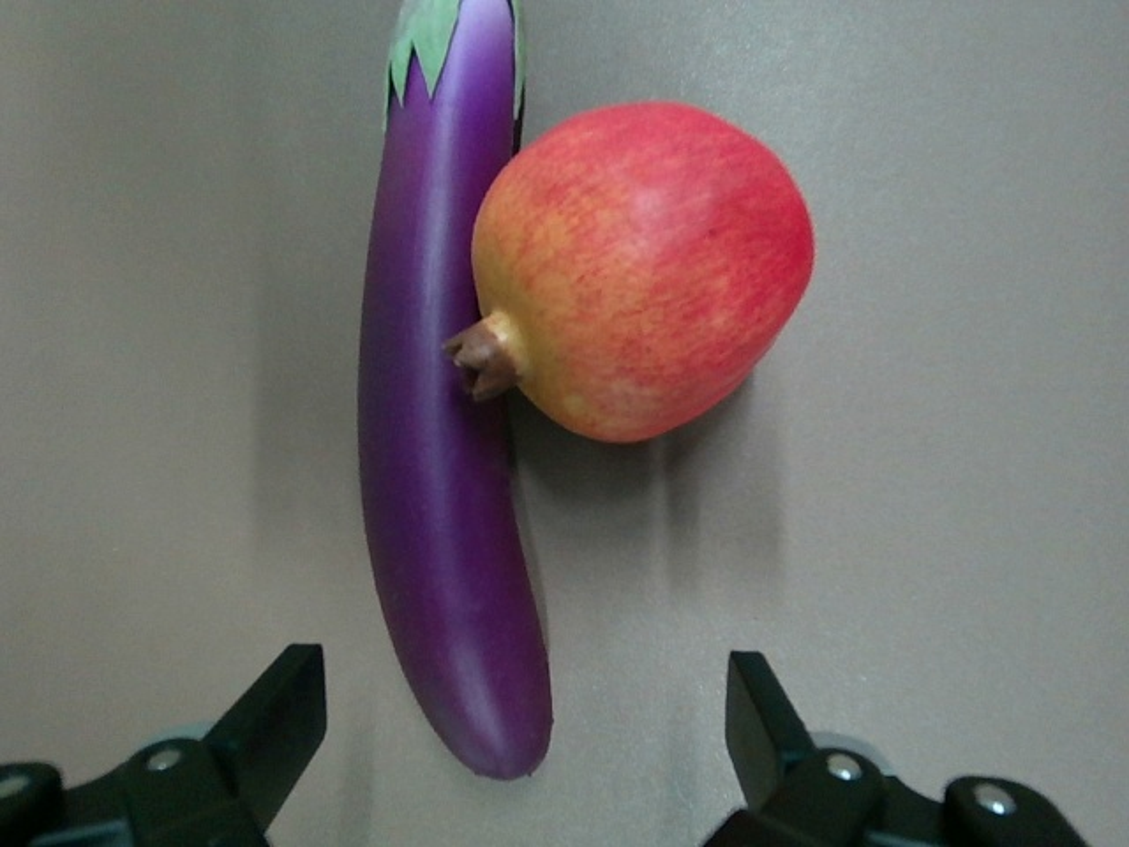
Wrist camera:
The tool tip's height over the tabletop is 3.6 cm.
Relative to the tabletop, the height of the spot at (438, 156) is 3.8 cm.
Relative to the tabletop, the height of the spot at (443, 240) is 3.9 cm.
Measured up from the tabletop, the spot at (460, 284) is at 3.8 cm.
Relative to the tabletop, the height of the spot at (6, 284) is 0.0 cm.
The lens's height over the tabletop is 20.1 cm.
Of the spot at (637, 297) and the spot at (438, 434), the spot at (438, 434) is lower.
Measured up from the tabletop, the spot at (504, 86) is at 2.7 cm.
